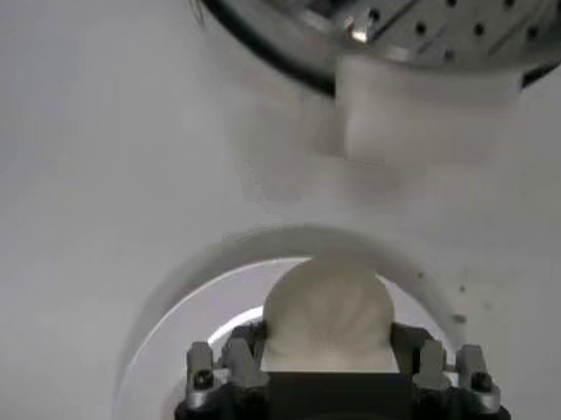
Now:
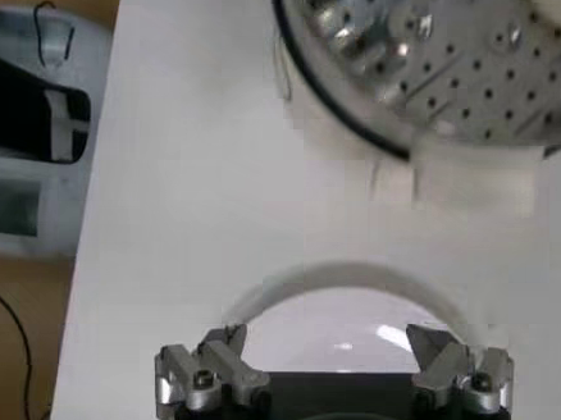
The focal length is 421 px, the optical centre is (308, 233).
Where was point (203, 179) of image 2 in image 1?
[107, 134]
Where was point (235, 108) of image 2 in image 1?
[140, 39]
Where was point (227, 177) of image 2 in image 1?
[137, 129]
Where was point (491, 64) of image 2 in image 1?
out of view
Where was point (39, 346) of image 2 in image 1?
out of view
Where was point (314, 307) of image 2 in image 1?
[252, 283]
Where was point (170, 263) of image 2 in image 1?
[77, 239]
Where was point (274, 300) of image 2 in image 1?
[208, 275]
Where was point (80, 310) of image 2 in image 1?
out of view
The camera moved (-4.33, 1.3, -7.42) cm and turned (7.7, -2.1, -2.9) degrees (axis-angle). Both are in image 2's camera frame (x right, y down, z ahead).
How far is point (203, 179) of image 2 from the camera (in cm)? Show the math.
Same point in image 1: (107, 134)
Lens distortion: small
With the camera's turn undone = (107, 134) rotated by (-7.7, 2.1, 2.9) degrees = (134, 184)
Disparity in x = 134 - 203 = -69 px
Pixels from centre = 134 - 308 = -174 px
Depth = (focal length · move right - pixels from centre · move ahead) / disparity = (421 · (-4.33) - (-174) · (-7.42)) / (-69) = (-1822.93 - 1291.08) / (-69) = -3114.01 / (-69) = 45.1 cm
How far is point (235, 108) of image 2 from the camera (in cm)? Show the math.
Same point in image 1: (140, 39)
Lens distortion: small
With the camera's turn undone = (140, 39) rotated by (-7.7, 2.1, 2.9) degrees = (174, 99)
Disparity in x = 174 - 235 = -61 px
Pixels from centre = 174 - 308 = -134 px
Depth = (focal length · move right - pixels from centre · move ahead) / disparity = (421 · (-4.33) - (-134) · (-7.42)) / (-61) = (-1822.93 - 994.28) / (-61) = -2817.21 / (-61) = 46.2 cm
